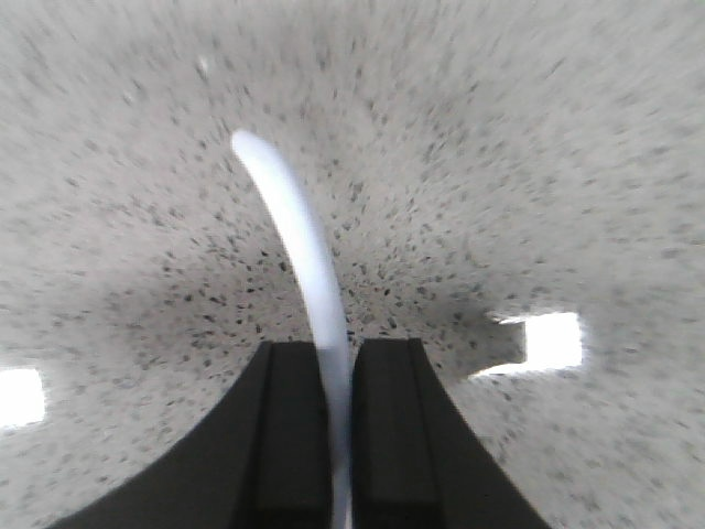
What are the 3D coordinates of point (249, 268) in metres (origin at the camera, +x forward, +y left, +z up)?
(0.178, 0.029, -0.008)

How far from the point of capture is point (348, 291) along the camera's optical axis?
17.5 cm

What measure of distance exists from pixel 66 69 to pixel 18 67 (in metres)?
0.017

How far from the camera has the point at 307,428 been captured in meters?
0.088

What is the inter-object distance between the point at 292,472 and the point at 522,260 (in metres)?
0.117

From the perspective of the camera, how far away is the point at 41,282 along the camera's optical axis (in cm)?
18.3

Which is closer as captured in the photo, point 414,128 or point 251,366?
point 251,366

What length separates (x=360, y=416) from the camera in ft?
0.309

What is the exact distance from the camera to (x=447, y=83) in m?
0.171

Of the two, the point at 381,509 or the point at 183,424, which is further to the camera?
the point at 183,424

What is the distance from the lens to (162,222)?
0.179 m

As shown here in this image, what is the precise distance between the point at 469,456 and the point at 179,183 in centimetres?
13.3

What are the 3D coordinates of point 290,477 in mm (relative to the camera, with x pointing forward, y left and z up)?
(77, 7, -33)

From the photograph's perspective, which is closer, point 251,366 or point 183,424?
point 251,366

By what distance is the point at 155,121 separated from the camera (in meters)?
0.178

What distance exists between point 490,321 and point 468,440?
96 millimetres

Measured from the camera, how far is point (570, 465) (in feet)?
0.571
